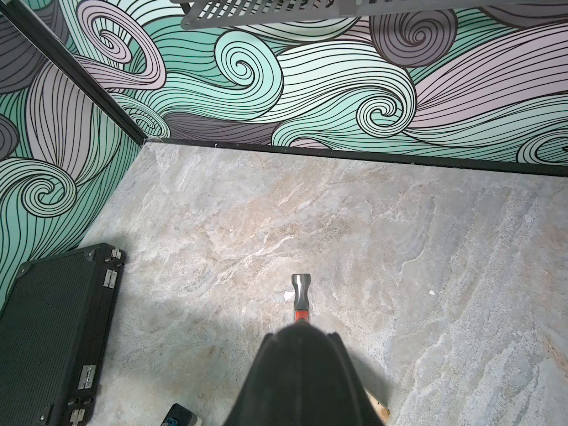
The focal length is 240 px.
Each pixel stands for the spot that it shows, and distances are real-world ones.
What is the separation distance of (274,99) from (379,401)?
1.804ft

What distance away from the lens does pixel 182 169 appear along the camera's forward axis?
66.8cm

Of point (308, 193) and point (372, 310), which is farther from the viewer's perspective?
point (308, 193)

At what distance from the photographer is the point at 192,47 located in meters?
0.49

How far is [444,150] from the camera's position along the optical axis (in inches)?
19.86

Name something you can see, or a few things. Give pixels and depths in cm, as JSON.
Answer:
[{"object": "black case", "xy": [42, 332], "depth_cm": 46.3}]

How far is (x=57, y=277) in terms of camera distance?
51.2 centimetres

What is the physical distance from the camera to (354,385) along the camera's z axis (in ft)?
0.24

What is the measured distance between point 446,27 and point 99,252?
72.4cm

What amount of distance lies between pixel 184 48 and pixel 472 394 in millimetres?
746

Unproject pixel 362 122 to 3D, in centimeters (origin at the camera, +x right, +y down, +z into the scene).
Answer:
(17.3, -18.5, 51.2)

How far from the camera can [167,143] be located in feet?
2.41

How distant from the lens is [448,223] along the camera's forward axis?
44.0 cm

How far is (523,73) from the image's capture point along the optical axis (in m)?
0.35

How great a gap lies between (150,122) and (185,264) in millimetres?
445

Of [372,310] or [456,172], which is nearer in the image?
[372,310]

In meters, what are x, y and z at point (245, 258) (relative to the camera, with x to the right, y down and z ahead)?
(-0.079, 0.087, 0.504)

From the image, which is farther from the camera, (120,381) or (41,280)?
(41,280)
